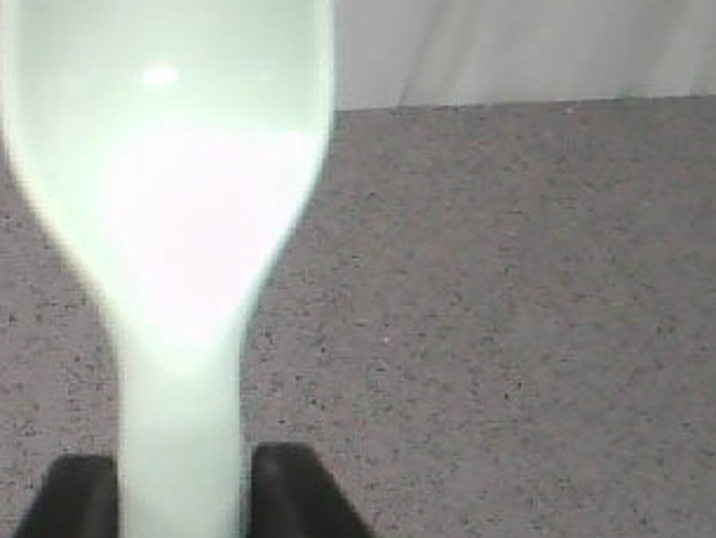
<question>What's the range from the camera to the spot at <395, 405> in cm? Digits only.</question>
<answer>58.6</answer>
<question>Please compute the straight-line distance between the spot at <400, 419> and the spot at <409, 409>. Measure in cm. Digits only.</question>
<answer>0.9</answer>
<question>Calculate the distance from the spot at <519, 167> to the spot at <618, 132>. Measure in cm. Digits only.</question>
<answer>9.6</answer>
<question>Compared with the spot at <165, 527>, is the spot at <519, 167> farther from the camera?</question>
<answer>yes</answer>
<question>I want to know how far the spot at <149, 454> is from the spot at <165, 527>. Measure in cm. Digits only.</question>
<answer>0.7</answer>
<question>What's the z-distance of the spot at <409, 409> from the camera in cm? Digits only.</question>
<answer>58.8</answer>
